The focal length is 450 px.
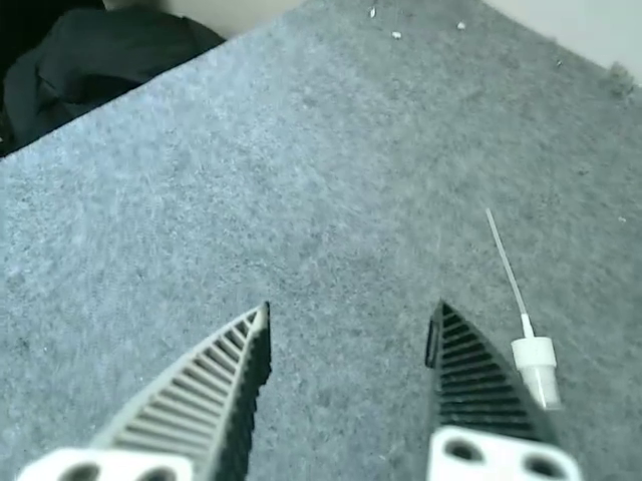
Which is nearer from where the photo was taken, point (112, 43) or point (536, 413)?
point (536, 413)

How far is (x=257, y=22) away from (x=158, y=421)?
0.894 meters

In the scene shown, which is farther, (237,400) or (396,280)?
(396,280)

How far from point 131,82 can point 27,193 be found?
0.303 metres

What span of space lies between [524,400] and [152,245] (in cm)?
28.9

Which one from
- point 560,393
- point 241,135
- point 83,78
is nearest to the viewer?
point 560,393

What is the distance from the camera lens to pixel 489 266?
0.316 metres

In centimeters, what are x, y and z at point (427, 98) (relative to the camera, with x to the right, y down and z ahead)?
(9.7, -12.8, 40.2)

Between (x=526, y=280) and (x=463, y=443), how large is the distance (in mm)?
261

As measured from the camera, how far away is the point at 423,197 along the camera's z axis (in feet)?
1.136

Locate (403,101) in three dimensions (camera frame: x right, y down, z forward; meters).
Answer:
(0.075, -0.124, 0.401)

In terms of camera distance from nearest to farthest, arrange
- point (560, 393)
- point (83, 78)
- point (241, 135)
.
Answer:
1. point (560, 393)
2. point (241, 135)
3. point (83, 78)

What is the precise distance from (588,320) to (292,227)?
20.8 centimetres

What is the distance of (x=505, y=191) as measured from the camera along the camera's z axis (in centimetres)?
34.9

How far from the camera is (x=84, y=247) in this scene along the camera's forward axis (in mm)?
325

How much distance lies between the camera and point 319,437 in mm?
261

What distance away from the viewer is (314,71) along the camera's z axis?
1.390 ft

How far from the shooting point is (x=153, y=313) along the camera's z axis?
300mm

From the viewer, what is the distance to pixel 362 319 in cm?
29.7

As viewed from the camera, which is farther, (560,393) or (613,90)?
(613,90)

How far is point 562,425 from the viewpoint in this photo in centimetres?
26.2

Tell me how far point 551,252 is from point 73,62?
2.048ft

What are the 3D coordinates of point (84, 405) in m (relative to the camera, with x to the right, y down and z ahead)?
(-0.140, 0.097, 0.271)
